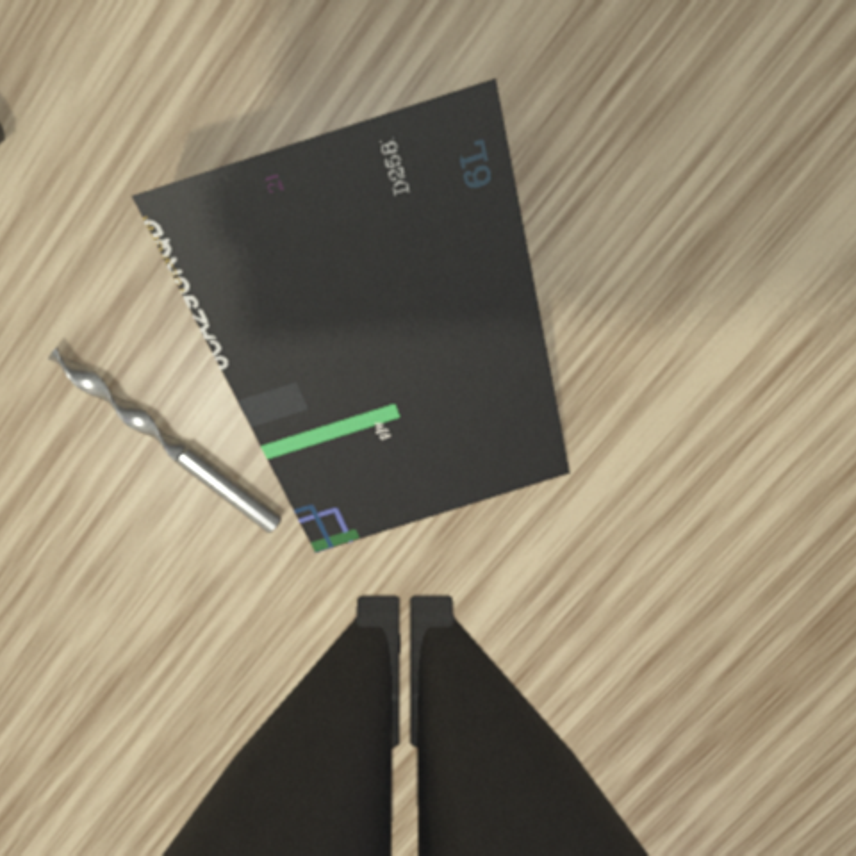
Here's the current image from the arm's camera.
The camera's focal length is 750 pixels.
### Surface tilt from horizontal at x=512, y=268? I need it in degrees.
approx. 17°

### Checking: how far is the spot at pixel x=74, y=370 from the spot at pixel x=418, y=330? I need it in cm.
approx. 10.0 centimetres

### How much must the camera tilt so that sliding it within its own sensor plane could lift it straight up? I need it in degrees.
approx. 71°

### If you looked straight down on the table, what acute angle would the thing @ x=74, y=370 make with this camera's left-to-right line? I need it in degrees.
approx. 44°

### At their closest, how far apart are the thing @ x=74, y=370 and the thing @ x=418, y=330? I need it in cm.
approx. 0.5 centimetres

